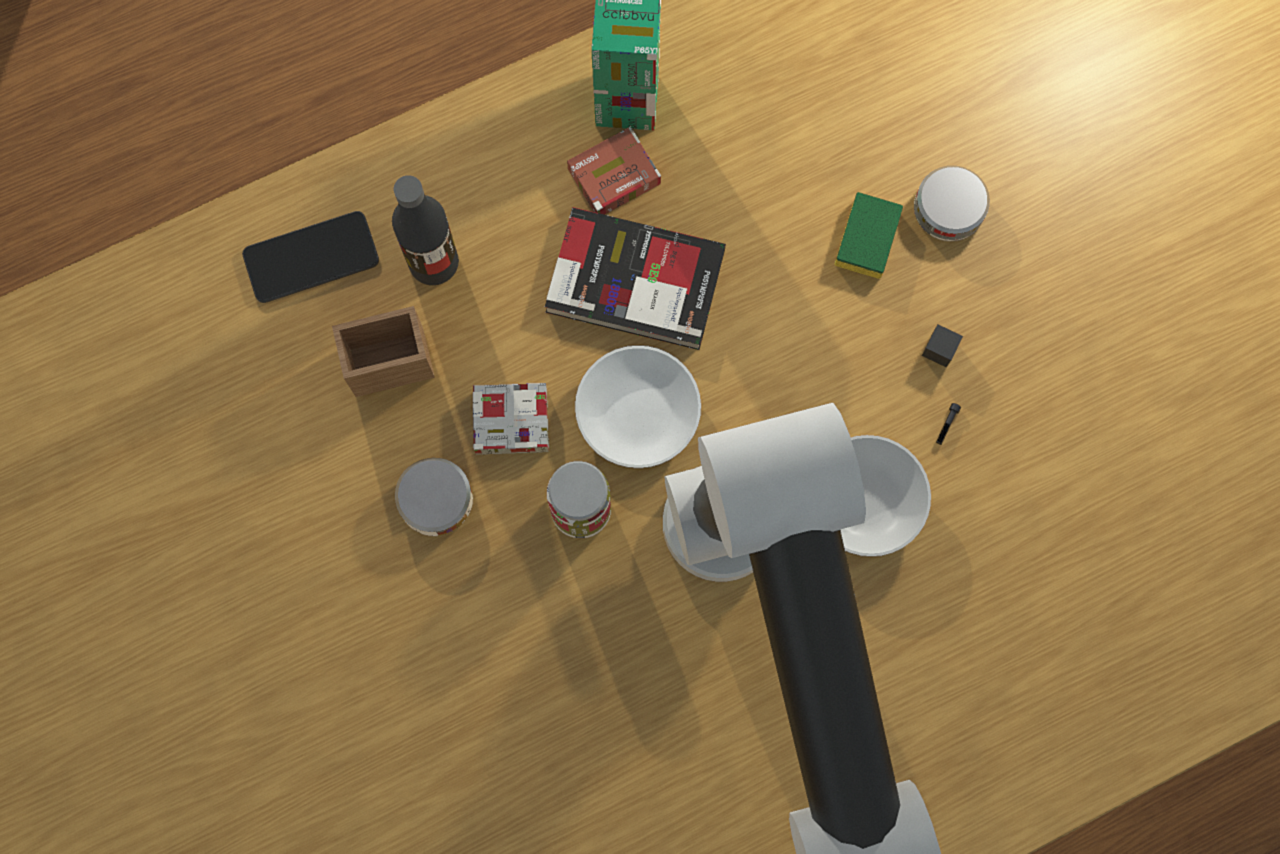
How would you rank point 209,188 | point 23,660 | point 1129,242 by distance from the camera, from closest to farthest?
point 23,660 → point 1129,242 → point 209,188

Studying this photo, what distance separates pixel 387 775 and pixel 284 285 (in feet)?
1.900

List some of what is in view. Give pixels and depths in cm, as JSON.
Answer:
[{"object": "can", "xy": [433, 496], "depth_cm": 188.2}, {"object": "bowl", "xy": [638, 406], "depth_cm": 193.9}]

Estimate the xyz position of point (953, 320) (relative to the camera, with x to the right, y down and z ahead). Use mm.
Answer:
(368, -125, 1969)

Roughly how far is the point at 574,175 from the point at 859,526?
1.745 ft

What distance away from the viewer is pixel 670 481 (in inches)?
70.29

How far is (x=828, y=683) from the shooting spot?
4.429 feet

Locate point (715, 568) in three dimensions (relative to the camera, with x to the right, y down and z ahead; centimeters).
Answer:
(8.4, 15.7, 186.4)

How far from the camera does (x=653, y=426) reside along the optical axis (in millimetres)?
1934

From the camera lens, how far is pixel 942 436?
192.7cm

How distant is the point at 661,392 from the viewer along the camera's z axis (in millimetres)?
1943

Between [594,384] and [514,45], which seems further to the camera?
[514,45]

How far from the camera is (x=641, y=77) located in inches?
74.14

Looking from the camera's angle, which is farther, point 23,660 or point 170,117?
point 170,117

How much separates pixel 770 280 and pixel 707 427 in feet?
0.636

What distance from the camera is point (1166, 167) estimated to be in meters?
2.015

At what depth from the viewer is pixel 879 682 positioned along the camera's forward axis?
6.137 ft

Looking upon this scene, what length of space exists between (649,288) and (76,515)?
27.73 inches
